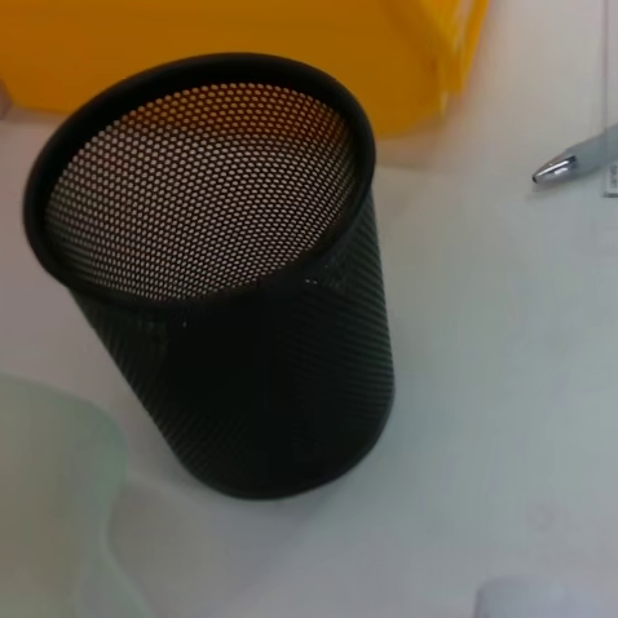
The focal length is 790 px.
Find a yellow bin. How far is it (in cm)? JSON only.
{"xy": [402, 52], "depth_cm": 27.6}
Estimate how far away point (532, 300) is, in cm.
27.3
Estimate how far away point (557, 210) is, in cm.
29.6
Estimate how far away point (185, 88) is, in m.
0.208
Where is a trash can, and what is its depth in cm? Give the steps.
Location: (201, 211)
Endpoints: (126, 80), (378, 436)
Apparent size = sqrt((378 - 126)^2 + (436 - 80)^2) = 436 px
Physical size: about 12.5 cm
Distance = focal length * physical size / apparent size = 790 * 12.5 / 436 = 22.6 cm
